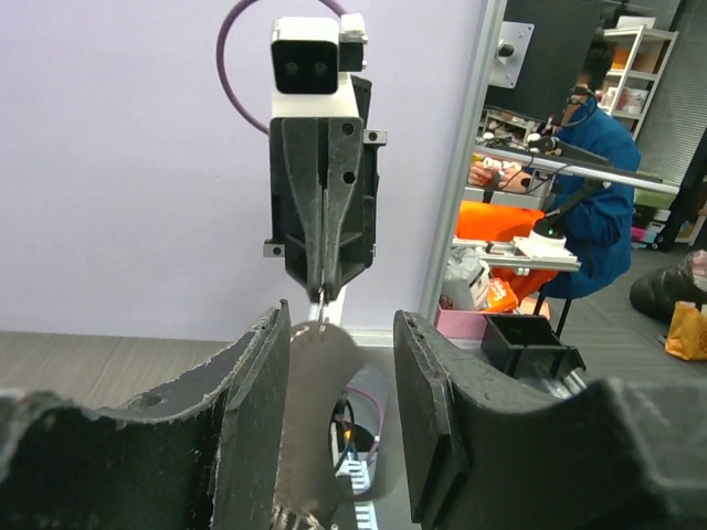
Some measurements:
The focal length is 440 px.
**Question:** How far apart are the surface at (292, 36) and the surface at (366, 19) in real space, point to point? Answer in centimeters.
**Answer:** 49.0 cm.

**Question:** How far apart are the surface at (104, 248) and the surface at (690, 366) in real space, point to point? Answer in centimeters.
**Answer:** 299.8 cm.

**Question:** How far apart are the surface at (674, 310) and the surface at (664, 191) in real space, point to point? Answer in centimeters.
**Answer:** 250.7 cm.

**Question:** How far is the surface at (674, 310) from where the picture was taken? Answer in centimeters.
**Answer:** 276.7 cm.

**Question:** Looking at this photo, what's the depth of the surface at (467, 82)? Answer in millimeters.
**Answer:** 718 mm.

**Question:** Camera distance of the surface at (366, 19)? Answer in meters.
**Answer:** 0.668 m.

